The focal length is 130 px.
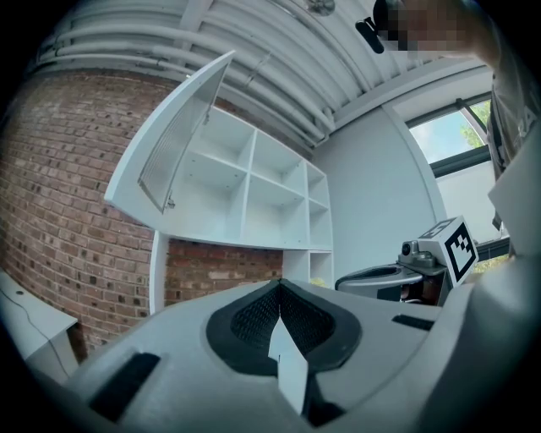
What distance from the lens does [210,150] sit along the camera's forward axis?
68.0 centimetres

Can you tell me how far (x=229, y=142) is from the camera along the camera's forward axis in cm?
71.7

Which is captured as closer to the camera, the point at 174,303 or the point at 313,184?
the point at 174,303

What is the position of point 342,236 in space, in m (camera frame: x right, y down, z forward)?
(0.637, 0.187, 1.091)

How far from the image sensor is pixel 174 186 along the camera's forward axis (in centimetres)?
36.3

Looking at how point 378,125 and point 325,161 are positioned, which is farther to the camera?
point 325,161

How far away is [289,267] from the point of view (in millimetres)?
780

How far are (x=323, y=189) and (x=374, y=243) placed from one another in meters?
0.612

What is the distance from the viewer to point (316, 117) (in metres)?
1.046

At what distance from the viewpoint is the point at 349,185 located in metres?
1.125

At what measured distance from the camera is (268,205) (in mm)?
886

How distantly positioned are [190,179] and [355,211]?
126.0cm

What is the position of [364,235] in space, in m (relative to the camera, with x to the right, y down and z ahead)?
(0.763, 0.163, 0.937)

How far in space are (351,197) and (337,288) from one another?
118.4 centimetres

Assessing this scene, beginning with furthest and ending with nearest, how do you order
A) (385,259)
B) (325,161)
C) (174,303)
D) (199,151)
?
(325,161), (385,259), (174,303), (199,151)

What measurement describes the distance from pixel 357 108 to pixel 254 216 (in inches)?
62.28

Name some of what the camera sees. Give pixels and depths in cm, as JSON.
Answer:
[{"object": "door", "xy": [182, 134], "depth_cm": 26.7}]

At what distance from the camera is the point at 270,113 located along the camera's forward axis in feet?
3.520
